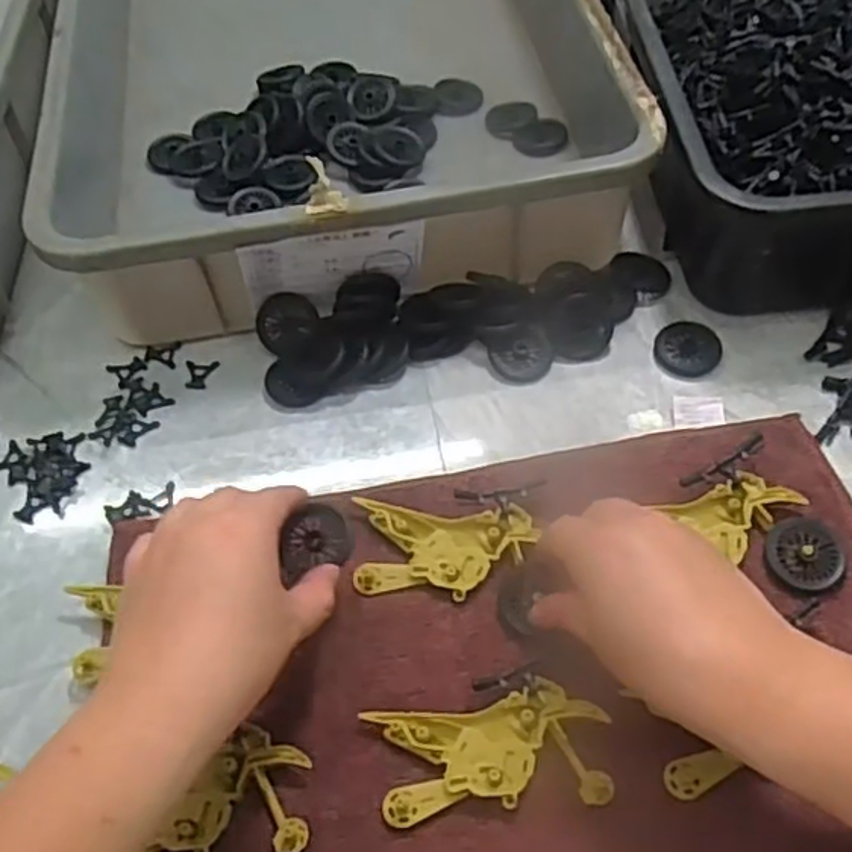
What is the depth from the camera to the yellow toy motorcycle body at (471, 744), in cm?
38.7
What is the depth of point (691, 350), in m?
0.520
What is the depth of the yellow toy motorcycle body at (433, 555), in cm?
44.5
